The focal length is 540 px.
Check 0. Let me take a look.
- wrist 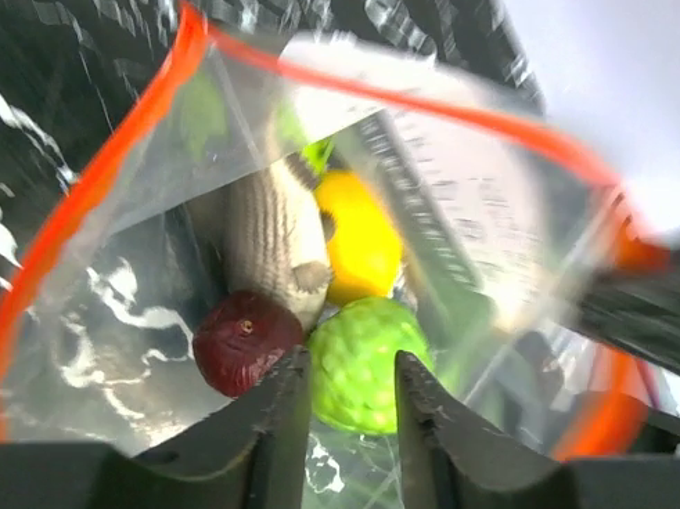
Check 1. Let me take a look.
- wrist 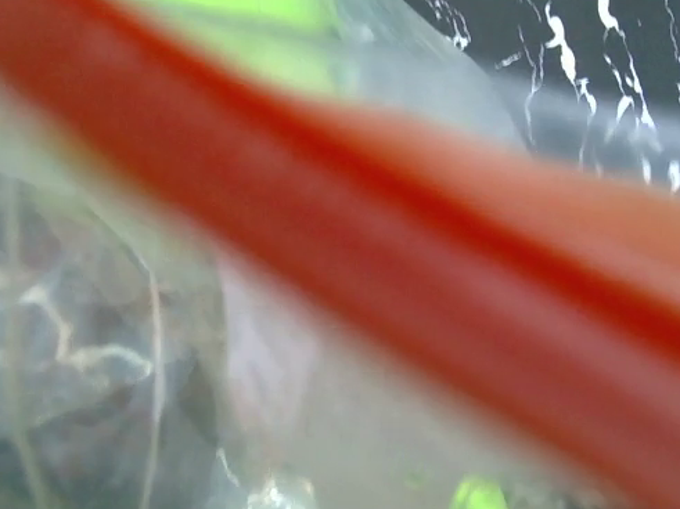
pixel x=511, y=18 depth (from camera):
0.229 metres
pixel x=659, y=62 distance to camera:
0.280 metres
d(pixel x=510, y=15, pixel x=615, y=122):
0.087 metres
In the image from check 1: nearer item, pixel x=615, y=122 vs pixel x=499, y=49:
pixel x=499, y=49
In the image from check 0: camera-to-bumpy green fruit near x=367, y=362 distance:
0.267 metres
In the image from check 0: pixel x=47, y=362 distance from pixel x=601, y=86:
0.519 metres
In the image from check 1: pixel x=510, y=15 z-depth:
0.228 metres
